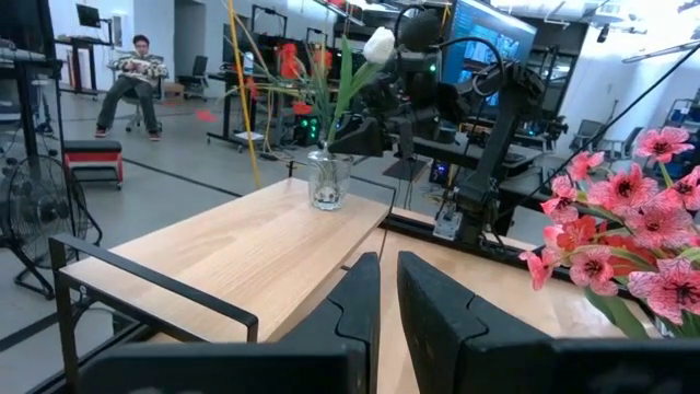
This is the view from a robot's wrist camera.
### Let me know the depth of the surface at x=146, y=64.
161.1 inches

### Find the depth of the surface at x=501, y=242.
33.2 inches

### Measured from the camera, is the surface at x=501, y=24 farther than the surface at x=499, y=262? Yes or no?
Yes

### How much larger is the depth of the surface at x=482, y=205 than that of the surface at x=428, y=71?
8.8 inches

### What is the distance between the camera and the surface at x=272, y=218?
19.3 inches

